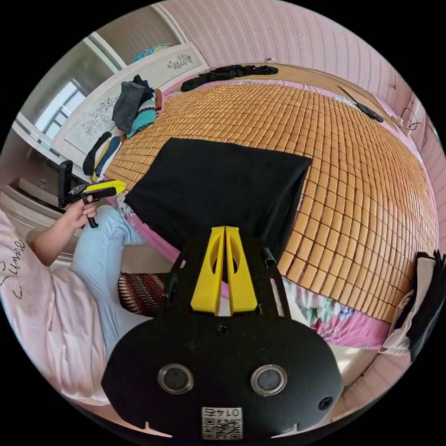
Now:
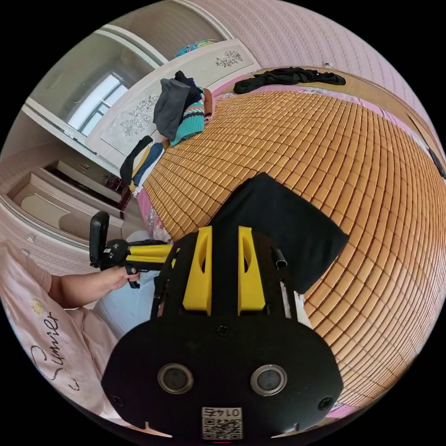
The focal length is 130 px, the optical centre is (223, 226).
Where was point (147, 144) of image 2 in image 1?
[107, 139]
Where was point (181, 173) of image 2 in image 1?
[137, 153]
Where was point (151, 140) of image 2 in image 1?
[110, 135]
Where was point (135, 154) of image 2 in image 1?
[97, 147]
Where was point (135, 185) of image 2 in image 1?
[97, 175]
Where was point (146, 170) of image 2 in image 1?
[106, 161]
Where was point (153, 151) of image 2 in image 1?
[112, 144]
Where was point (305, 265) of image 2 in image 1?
[221, 170]
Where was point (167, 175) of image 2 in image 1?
[126, 158]
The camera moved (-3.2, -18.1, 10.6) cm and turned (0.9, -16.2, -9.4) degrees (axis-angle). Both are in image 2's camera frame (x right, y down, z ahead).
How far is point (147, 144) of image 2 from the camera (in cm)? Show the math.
Match in image 1: (107, 139)
Lens distortion: too large to triangulate
Depth ~ 61.0 cm
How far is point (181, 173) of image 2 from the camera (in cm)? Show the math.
Match in image 1: (137, 153)
Lens distortion: too large to triangulate
Depth ~ 45.9 cm
